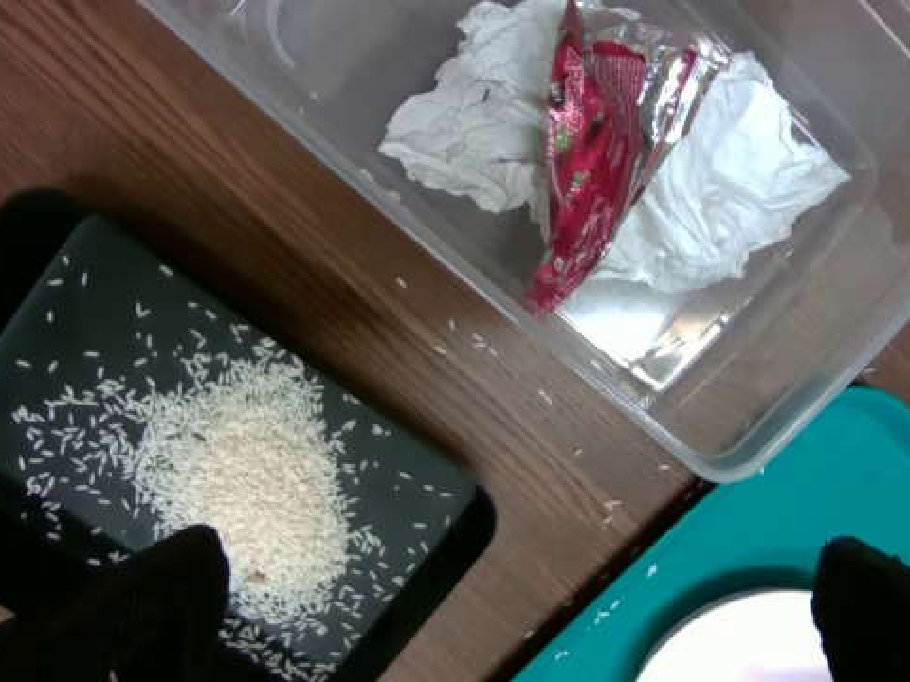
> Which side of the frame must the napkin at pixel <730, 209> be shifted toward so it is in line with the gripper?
left
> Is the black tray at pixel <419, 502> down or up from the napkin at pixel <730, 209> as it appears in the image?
down
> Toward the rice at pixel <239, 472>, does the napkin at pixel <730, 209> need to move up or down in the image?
down
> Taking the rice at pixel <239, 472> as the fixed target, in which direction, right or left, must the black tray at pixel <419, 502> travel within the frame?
left
